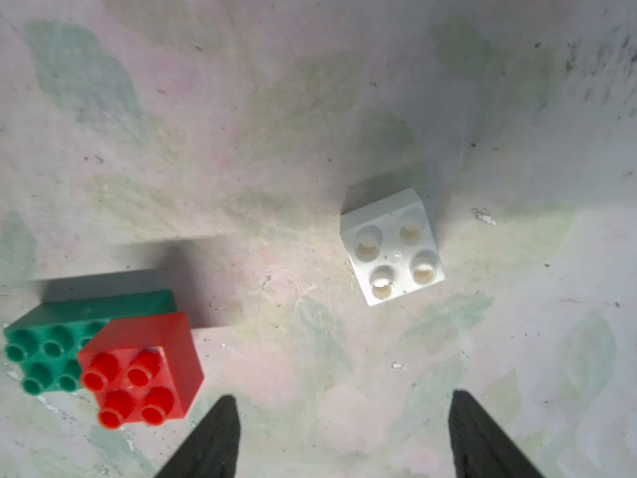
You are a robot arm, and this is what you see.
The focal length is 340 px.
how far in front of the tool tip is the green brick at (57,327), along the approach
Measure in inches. Approximately 1.6 in.
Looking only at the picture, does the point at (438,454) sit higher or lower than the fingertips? The point at (438,454) is lower in the picture.
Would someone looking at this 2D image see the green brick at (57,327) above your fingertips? Yes.
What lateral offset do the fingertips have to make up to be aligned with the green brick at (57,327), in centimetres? 11.7 cm to the left or so.
